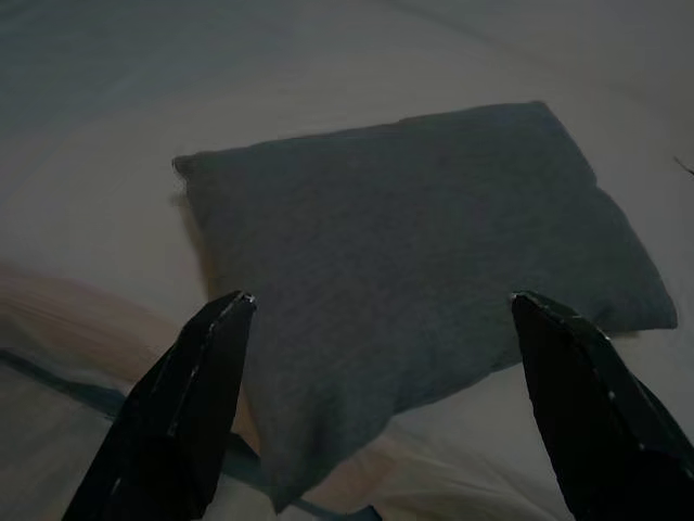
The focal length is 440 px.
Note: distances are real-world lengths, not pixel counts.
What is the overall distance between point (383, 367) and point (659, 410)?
0.679ft

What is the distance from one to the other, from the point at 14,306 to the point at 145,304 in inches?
6.36

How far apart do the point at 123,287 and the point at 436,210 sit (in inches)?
10.93

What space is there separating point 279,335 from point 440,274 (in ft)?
0.398

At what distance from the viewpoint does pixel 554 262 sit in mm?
346

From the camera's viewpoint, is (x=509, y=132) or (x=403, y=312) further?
(x=509, y=132)

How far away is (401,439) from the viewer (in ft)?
1.037

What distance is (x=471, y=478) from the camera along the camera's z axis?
32.3cm

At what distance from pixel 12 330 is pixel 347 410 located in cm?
41.2

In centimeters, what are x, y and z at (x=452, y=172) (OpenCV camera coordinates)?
(9.0, -7.6, 38.9)

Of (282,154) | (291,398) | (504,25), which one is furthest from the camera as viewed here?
(504,25)

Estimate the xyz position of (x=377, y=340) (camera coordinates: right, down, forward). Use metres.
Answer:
(0.017, 0.051, 0.277)

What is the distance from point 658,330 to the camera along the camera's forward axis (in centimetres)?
40.8

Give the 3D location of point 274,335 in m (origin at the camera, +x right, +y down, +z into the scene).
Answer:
(-0.047, 0.049, 0.278)

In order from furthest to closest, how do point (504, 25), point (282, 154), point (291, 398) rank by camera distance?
1. point (504, 25)
2. point (282, 154)
3. point (291, 398)

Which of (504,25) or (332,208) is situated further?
(504,25)

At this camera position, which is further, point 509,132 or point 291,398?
point 509,132

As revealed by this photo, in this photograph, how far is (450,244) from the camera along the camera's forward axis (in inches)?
13.14

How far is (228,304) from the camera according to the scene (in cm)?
9.9

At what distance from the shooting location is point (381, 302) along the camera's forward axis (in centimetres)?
29.2

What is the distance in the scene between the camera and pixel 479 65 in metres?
0.817

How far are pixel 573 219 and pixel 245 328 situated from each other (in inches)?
13.84

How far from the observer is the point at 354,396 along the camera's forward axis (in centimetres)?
26.2
